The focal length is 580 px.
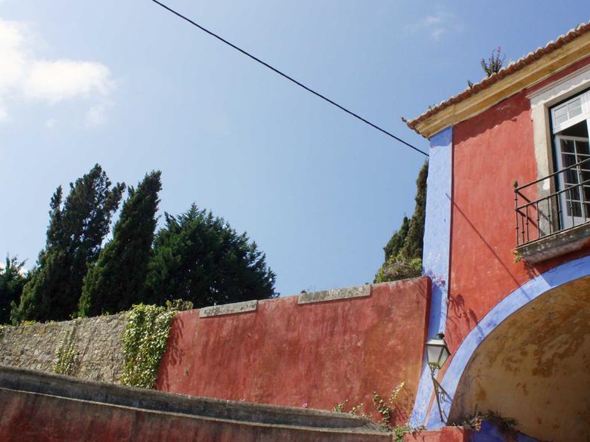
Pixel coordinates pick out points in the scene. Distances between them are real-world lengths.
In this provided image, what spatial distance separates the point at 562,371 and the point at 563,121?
3540 mm

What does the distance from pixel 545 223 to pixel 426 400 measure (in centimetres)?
276

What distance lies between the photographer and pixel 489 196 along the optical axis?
8.41 m

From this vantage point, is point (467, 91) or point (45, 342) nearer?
point (467, 91)

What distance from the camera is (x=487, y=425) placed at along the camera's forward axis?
7416 mm

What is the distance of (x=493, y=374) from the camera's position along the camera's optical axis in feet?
25.6

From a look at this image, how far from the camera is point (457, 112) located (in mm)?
9473

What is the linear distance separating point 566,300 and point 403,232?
1624cm

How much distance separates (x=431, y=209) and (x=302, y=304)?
2.68 metres

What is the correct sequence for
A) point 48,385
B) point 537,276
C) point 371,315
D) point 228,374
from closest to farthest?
point 48,385
point 537,276
point 371,315
point 228,374

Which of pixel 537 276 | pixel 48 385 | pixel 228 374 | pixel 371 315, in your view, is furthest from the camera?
pixel 228 374

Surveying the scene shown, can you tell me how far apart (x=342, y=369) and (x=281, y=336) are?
57.8 inches

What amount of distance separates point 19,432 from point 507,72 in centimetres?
786

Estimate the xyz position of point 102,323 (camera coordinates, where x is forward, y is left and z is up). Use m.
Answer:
(13.52, 4.51, -2.39)

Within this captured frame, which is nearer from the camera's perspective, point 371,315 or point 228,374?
point 371,315

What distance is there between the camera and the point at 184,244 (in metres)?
28.5

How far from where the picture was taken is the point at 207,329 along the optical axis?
37.3ft

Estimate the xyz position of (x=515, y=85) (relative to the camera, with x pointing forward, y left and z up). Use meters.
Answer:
(8.71, -3.29, 2.03)

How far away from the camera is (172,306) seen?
13.2 m

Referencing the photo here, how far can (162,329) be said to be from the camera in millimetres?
12234

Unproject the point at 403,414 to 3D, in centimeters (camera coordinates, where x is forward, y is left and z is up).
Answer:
(784, -147, -262)

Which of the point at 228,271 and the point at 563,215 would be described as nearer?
the point at 563,215

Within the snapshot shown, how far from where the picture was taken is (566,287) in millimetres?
6927
